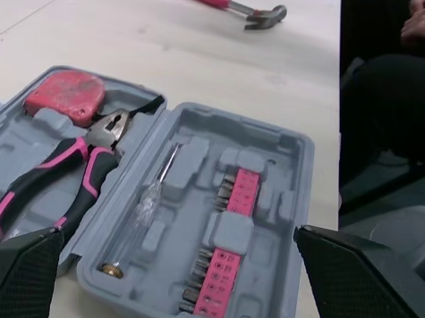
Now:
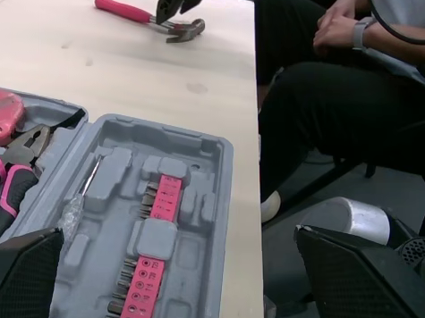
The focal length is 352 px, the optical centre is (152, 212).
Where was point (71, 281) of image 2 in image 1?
[146, 265]
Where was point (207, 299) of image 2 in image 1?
[282, 299]
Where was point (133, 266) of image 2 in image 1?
[209, 257]
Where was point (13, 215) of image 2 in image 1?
[95, 196]
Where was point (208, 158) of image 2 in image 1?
[286, 154]
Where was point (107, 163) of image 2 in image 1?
[185, 152]
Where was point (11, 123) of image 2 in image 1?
[93, 106]
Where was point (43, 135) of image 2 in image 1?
[123, 119]
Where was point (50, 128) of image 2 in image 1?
[130, 112]
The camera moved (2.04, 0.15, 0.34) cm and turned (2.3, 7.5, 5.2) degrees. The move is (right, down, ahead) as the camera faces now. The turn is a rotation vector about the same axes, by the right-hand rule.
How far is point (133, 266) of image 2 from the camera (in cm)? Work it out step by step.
Same point in image 1: (209, 257)
Lens distortion: small
Corrected for the turn = (209, 257) rotated by (-2.3, -7.5, -5.2) degrees = (167, 268)
Shift in x = 167 - 133 = 34 px
Pixels from centre = 167 - 152 = 15 px
Depth = (focal length * move right - pixels from centre * move ahead) / shift = (352 * 2.04 - 15 * 0.34) / 34 = (718.08 - 5.1) / 34 = 712.98 / 34 = 21.0 cm
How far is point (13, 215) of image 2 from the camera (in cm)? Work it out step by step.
Same point in image 1: (95, 196)
Lens distortion: small
Corrected for the turn = (95, 196) rotated by (-2.3, -7.5, -5.2) degrees = (46, 217)
Shift in x = 46 - 13 = 33 px
Pixels from centre = 46 - 152 = -106 px
Depth = (focal length * move right - pixels from centre * move ahead) / shift = (352 * 2.04 - (-106) * 0.34) / 33 = (718.08 - (-36.04)) / 33 = 754.12 / 33 = 22.9 cm
